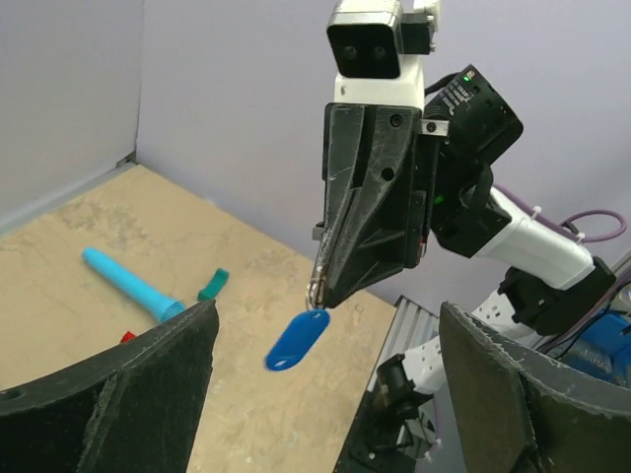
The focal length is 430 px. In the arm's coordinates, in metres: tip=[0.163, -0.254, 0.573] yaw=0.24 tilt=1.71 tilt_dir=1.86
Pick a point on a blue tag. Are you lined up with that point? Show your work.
Blue tag: at (308, 325)
Where the gripper would land if lowered vertically: below the picture
Error right in the picture ≈ 0.005 m
Error up in the picture ≈ 0.034 m
Picture right, in the arm's axes = (cos(yaw), sin(yaw)) = (cos(0.24), sin(0.24)) = (0.971, 0.238)
Picture up, in the arm's axes = (-sin(yaw), cos(yaw)) = (-0.238, 0.971)
Move = error right × picture right + error up × picture up = 0.005 × (0.971, 0.238) + 0.034 × (-0.238, 0.971) = (-0.003, 0.034) m
Goal = tip + move = (0.163, -0.254) + (-0.003, 0.034) = (0.160, -0.220) m
Distance to move = √((-0.003)² + 0.034²) = 0.034 m
Lined up (within 0.02 m)? 0.034 ≥ 0.02, so no
